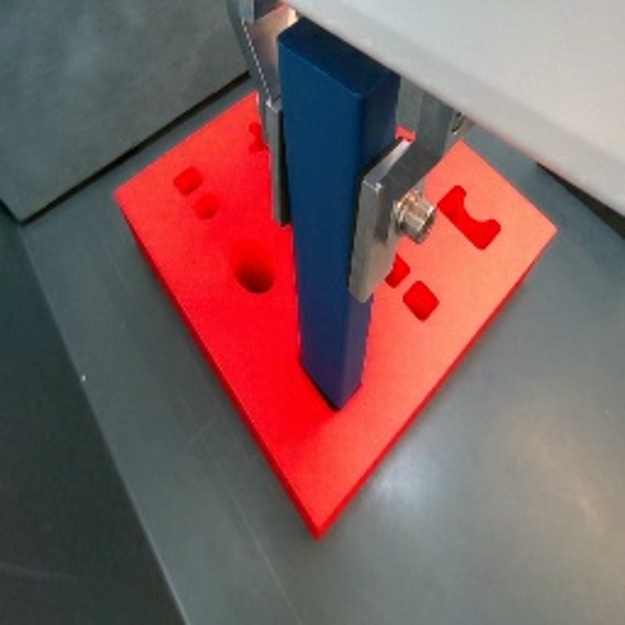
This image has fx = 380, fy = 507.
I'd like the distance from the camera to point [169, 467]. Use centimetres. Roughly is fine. Somewhere near 25 centimetres.
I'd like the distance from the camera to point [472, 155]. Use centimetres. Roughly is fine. Somewhere near 29 centimetres.
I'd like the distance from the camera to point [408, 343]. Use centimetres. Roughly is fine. Somewhere near 23 centimetres.
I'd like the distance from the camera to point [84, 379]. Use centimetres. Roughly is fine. Somewhere near 28 centimetres.
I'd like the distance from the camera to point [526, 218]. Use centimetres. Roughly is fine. Somewhere near 27 centimetres.
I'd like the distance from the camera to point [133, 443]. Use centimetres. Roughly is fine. Somewhere near 26 centimetres.
